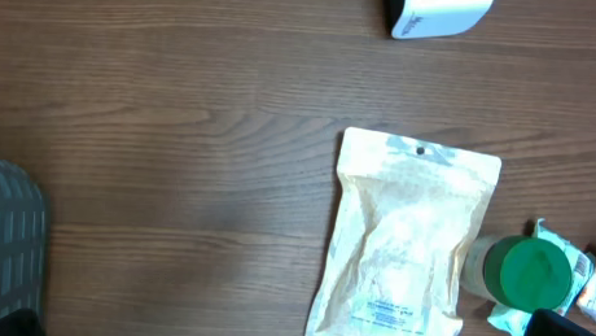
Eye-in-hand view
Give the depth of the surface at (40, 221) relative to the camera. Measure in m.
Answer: 0.357 meters
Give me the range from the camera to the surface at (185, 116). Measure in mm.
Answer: 424 millimeters
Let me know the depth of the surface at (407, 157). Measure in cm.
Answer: 43.6 centimeters
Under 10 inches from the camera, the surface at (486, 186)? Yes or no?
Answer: no
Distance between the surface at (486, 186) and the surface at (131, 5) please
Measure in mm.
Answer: 403 millimeters
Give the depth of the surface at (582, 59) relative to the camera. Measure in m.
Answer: 0.498 meters
